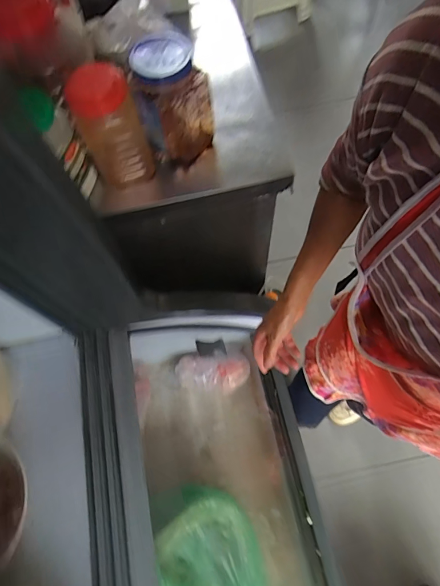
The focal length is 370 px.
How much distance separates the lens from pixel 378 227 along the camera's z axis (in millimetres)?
304

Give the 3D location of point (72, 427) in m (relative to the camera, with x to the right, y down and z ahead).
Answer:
(-0.285, 0.259, 0.713)

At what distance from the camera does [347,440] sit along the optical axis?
4.023ft

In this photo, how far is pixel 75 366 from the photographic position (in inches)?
28.25

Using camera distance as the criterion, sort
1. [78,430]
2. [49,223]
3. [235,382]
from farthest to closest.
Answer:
[235,382] → [78,430] → [49,223]

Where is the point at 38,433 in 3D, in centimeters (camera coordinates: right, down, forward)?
(-32.7, 25.3, 66.4)

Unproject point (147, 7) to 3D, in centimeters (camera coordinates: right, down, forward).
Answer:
(-15.5, -60.7, 78.5)

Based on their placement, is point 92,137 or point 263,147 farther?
point 263,147

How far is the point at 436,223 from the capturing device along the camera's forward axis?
0.244m

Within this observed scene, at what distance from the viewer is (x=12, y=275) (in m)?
0.407

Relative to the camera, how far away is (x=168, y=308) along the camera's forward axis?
0.678m

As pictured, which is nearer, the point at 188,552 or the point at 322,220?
the point at 322,220

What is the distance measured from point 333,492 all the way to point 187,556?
70.9 cm

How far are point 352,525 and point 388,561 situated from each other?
0.403 feet

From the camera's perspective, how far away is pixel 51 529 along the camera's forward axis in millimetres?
614

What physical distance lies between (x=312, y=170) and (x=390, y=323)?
135.5 cm

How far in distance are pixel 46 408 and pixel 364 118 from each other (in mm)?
683

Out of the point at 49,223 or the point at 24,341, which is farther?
the point at 24,341

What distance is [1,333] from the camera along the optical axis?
60.6 cm

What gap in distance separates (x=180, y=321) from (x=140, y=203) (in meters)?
0.253

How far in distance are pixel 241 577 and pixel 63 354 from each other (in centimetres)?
54.2

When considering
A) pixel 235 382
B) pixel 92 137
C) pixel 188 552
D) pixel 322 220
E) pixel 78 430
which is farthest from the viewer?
pixel 235 382

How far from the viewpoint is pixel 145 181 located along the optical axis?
2.341 feet
